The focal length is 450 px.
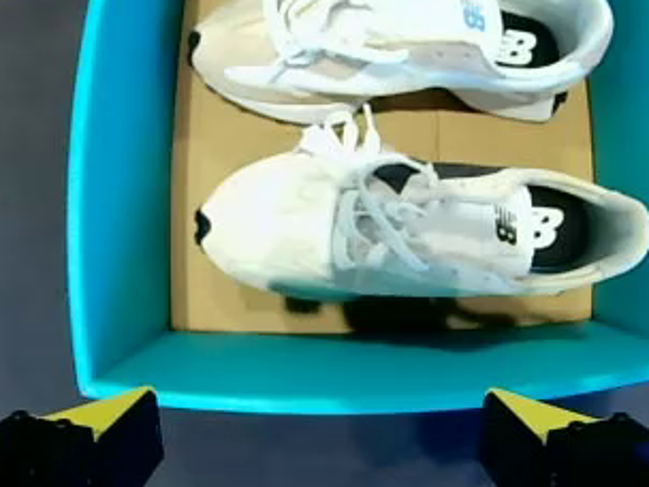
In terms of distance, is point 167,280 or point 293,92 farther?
point 167,280

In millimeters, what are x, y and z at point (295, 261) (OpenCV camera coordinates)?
(-17, 11, 263)

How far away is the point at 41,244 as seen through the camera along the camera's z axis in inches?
13.34

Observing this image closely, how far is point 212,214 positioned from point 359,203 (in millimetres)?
95

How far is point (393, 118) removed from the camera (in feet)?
1.10

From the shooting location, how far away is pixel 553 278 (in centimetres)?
24.6

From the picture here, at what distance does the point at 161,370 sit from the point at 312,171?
0.480 ft

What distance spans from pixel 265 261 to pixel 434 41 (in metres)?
0.16

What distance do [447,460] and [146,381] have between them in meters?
0.27

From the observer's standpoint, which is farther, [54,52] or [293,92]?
[54,52]

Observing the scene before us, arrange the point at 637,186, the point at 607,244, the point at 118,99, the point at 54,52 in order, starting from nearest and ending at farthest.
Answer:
the point at 118,99 < the point at 607,244 < the point at 637,186 < the point at 54,52

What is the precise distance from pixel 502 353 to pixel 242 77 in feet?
0.80

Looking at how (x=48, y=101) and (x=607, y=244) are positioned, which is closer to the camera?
(x=607, y=244)

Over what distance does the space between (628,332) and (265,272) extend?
0.28 meters

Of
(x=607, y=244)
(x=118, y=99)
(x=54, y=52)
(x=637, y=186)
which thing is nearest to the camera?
(x=118, y=99)

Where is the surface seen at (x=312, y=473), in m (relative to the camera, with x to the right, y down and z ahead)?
(-0.010, 0.196, 0.348)

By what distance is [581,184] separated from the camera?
25.6cm

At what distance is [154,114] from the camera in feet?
0.95

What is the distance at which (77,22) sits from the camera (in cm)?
33.2

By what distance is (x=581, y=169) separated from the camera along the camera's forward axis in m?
0.34

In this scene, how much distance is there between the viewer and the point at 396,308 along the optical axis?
0.34 metres

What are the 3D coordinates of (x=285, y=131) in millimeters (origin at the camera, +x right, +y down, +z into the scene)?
(-30, -85, 333)

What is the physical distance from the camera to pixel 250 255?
0.27 metres
